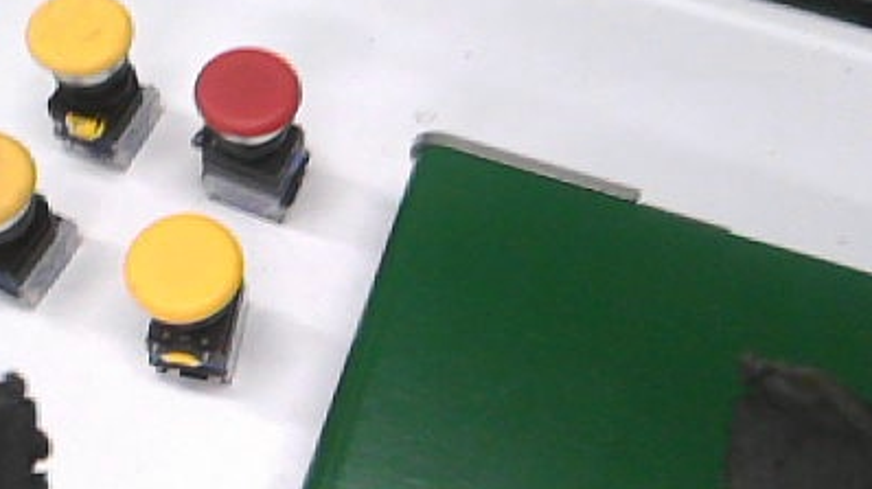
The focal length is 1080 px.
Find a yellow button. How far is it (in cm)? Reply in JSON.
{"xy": [185, 268], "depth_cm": 34.6}
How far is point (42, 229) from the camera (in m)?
0.39
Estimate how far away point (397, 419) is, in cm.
33.6
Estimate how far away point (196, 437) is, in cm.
39.5
